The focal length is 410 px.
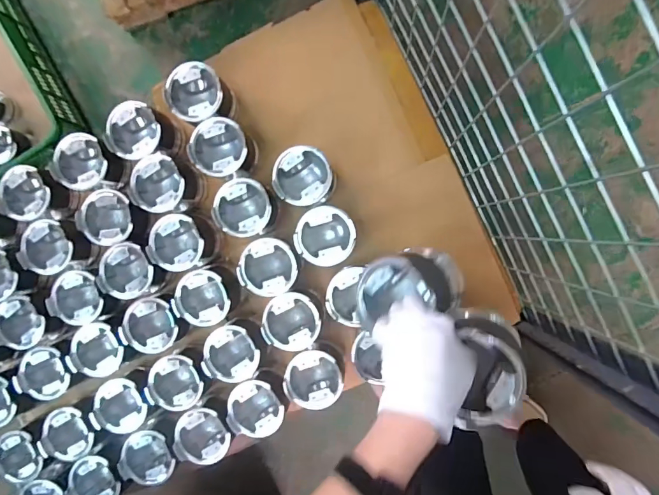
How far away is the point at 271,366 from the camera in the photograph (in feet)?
2.530

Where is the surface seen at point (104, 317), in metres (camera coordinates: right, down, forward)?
(-0.417, 0.129, 0.754)

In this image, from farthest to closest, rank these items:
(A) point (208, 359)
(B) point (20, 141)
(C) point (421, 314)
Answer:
(B) point (20, 141)
(A) point (208, 359)
(C) point (421, 314)

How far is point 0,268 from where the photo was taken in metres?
0.793

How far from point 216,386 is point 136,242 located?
0.325 metres

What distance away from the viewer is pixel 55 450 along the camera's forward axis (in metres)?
0.747

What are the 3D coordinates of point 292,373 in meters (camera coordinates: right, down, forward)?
(-0.066, 0.226, 0.729)

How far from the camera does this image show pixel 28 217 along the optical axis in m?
0.756

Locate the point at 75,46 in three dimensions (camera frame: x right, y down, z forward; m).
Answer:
(-0.703, -0.555, 1.126)

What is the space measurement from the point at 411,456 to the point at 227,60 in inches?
29.40

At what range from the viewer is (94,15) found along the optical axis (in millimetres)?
1062

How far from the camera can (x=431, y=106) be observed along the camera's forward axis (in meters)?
0.721

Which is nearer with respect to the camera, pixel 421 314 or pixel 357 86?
pixel 421 314

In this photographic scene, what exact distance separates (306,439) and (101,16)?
4.122ft

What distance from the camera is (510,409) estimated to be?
0.414 meters

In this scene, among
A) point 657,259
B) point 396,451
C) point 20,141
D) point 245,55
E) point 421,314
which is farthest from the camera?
point 20,141

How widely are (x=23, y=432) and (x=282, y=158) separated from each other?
707 mm

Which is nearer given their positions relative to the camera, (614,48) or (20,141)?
(614,48)

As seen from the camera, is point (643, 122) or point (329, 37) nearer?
point (329, 37)

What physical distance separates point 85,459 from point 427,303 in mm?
723

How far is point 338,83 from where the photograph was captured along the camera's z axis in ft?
2.559

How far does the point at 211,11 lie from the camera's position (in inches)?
43.60

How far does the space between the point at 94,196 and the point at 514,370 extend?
0.717 meters
